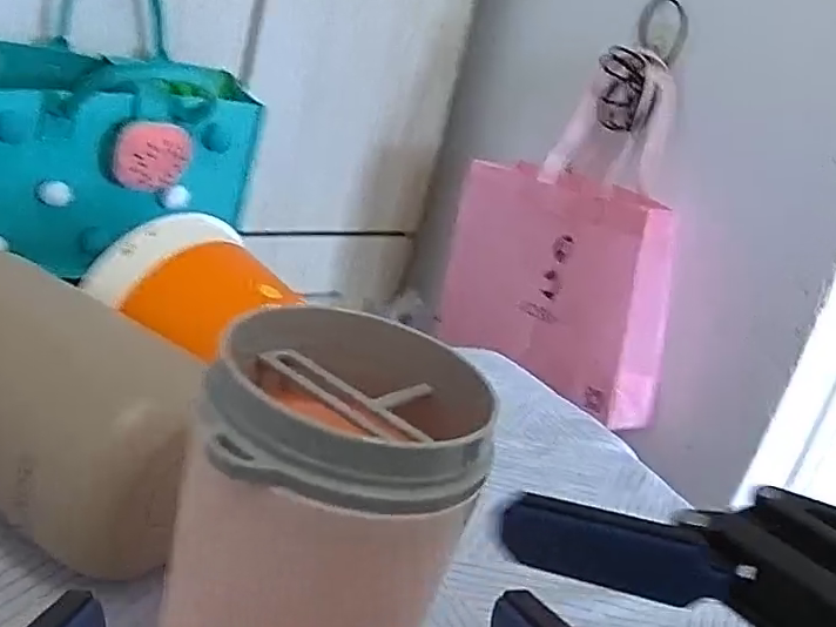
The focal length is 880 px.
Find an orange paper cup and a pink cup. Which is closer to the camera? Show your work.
Orange paper cup: at (183, 274), depth ≈ 31.4 cm
Pink cup: at (339, 449), depth ≈ 15.4 cm
Comparison: 15.4 < 31.4
Closer to the camera: pink cup
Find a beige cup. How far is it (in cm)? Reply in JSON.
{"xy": [59, 406], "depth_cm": 23.9}
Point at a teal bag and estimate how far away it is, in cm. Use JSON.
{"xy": [73, 147], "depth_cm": 75.4}
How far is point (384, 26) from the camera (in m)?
1.08
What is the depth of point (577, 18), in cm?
100.4
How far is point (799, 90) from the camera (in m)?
0.74
